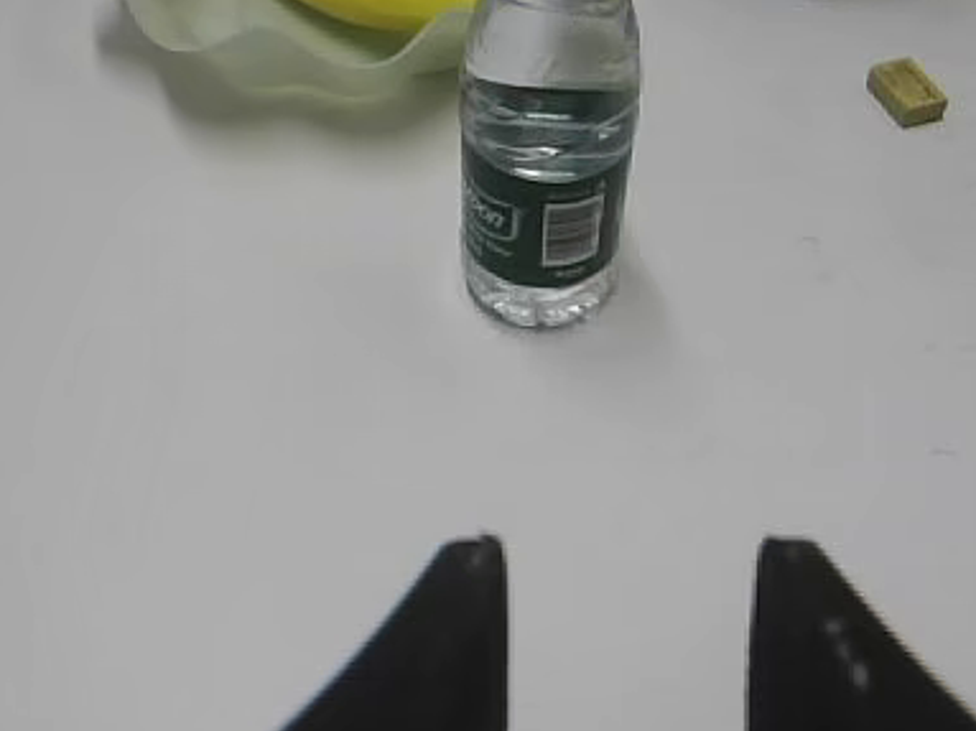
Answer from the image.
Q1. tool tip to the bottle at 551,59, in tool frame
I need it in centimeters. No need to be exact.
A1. left: 2 centimeters / up: 1 centimeter / forward: 28 centimeters

